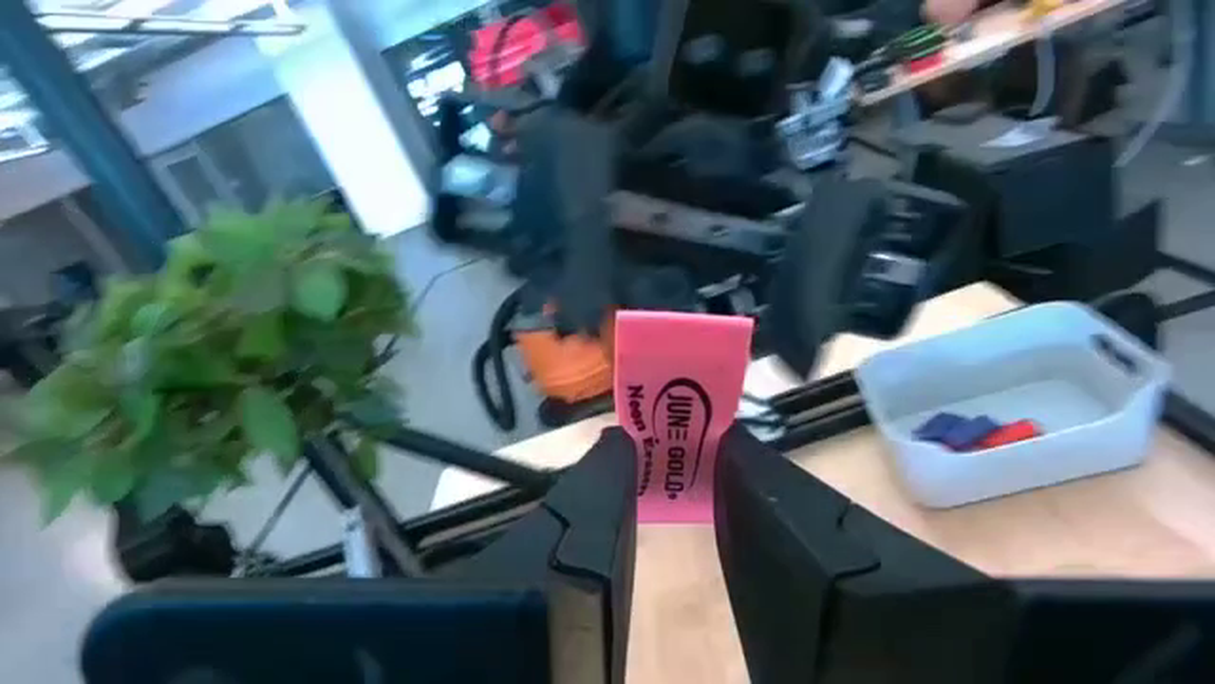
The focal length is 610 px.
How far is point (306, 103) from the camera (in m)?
4.45
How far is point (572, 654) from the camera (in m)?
0.04
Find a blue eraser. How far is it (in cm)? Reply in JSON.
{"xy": [972, 430], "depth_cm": 54.5}
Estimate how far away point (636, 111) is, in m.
0.21
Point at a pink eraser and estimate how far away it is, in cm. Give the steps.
Position in the image: (680, 350)
Edge pixels: (617, 416), (733, 419)
Apparent size = √((733 - 617)² + (419 - 416)²) = 116 px
Real size ≈ 1.8 cm
Distance from the camera = focal length · real size / apparent size = 610 · 1.8 / 116 = 9.5 cm
